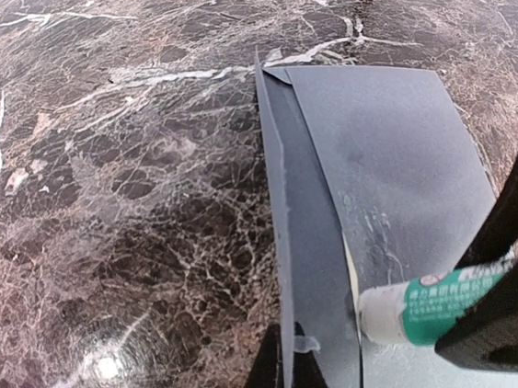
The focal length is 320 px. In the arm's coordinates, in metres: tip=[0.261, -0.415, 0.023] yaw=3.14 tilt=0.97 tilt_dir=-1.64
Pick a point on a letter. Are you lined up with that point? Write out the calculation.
Letter: at (351, 269)
Going straight down, the gripper lands at: (282, 336)
Offset right in the image ≈ 0.026 m
Offset up in the image ≈ 0.024 m
Image right, in the arm's axes = (cos(yaw), sin(yaw)) = (cos(3.14), sin(3.14)) = (-1.000, 0.002)
Image up, in the arm's axes = (-sin(yaw), cos(yaw)) = (-0.002, -1.000)
Move = offset right * image right + offset up * image up = 0.026 * (-1.000, 0.002) + 0.024 * (-0.002, -1.000) = (-0.026, -0.024) m
Goal = tip + move = (0.261, -0.415) + (-0.026, -0.024) = (0.235, -0.439) m
Length of the move = sqrt((-0.026)^2 + (-0.024)^2) = 0.035 m
Lined up (within 0.02 m)? 0.035 >= 0.02, so no
